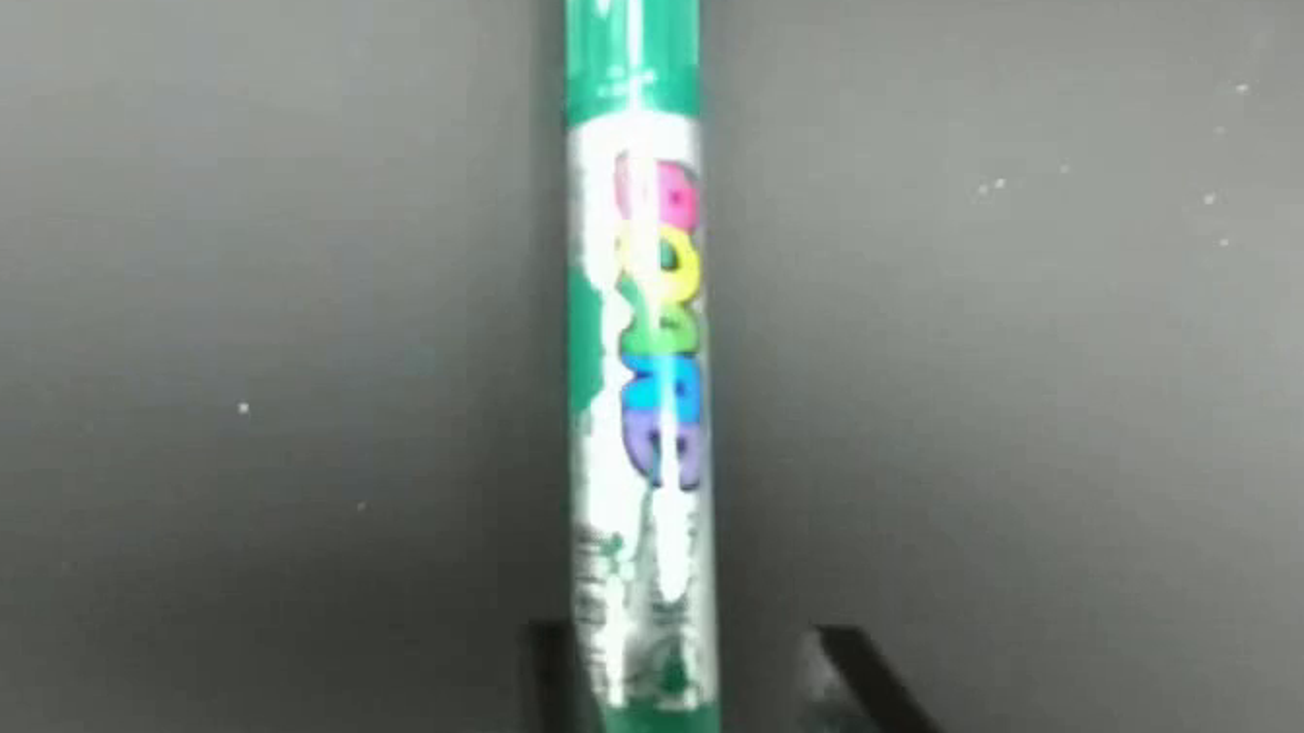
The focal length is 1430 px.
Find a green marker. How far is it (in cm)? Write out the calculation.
Location: (646, 627)
Edge pixels: (569, 317), (703, 313)
Span in the image = sqrt((703 - 569)^2 + (317 - 313)^2) = 134 px
Real span: about 1.6 cm
Distance = focal length * real span / span in the image = 1430 * 1.6 / 134 = 17.1 cm
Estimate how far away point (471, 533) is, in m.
0.20
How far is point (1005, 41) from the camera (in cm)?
18.8
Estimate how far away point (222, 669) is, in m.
0.20
